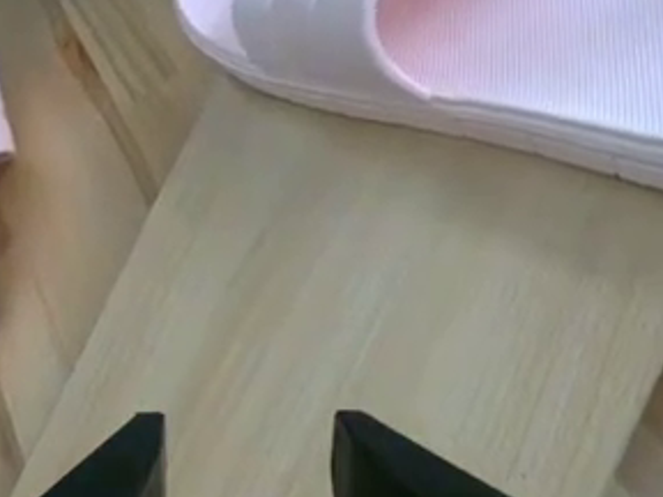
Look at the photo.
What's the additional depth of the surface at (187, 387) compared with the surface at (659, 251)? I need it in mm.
41
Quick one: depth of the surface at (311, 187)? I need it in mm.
293
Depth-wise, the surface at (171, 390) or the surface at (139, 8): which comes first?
surface at (171, 390)
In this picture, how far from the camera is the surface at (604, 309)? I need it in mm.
237
